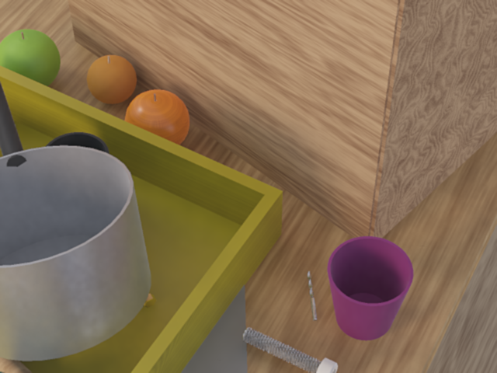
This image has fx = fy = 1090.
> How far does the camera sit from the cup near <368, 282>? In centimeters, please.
115.2 centimeters
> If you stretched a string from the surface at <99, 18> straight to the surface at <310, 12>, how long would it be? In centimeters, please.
39.2 centimeters
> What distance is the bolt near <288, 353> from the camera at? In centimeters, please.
109.7 centimeters
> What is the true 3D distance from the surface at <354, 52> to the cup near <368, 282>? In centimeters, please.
26.2 centimeters
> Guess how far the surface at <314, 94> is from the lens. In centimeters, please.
110.8 centimeters
